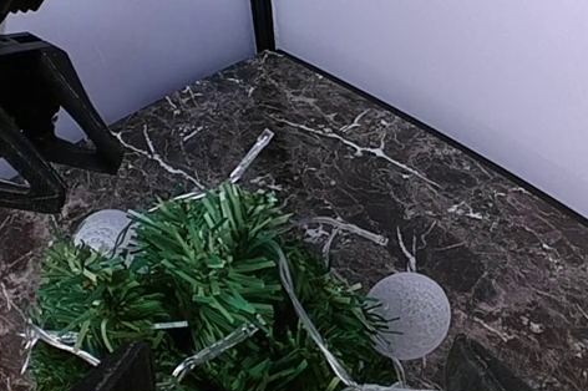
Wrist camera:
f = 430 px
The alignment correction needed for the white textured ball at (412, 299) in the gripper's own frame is 59 millimeters right and 71 millimeters down.
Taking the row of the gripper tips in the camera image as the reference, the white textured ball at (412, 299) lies above it.
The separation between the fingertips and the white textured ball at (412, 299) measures 129 millimeters.
